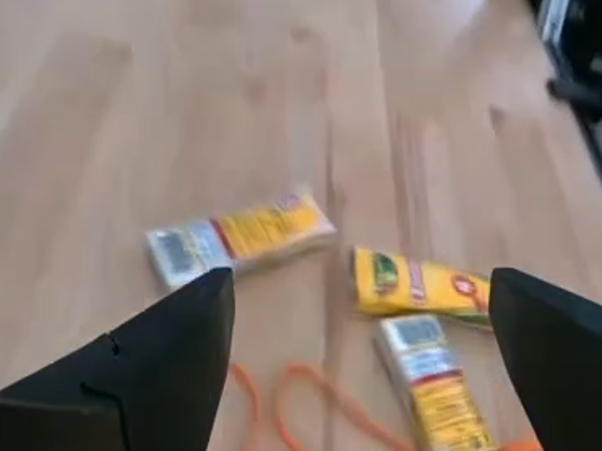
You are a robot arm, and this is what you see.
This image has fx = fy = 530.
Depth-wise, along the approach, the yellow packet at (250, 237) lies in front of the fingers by 14.6 centimetres.
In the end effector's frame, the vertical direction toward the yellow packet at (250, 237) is down.
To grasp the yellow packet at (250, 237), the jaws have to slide left.
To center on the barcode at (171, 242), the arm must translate left.
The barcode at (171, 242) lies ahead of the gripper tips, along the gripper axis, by 13.6 centimetres.
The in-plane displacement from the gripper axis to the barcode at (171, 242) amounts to 8.2 centimetres left and 5.4 centimetres down.
